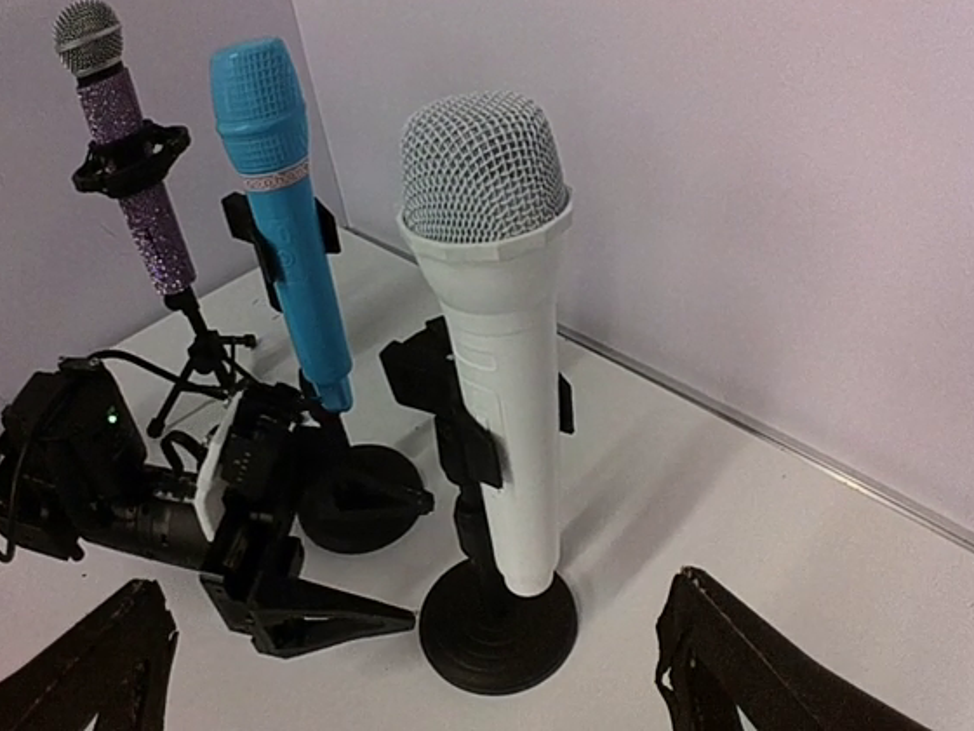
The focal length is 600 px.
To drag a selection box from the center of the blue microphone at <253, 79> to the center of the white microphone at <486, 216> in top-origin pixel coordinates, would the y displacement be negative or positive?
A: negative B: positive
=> B: positive
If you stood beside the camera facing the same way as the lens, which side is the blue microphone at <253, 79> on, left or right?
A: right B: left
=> B: left
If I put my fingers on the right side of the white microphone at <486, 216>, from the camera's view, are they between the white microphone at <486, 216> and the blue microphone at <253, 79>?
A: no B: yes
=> A: no
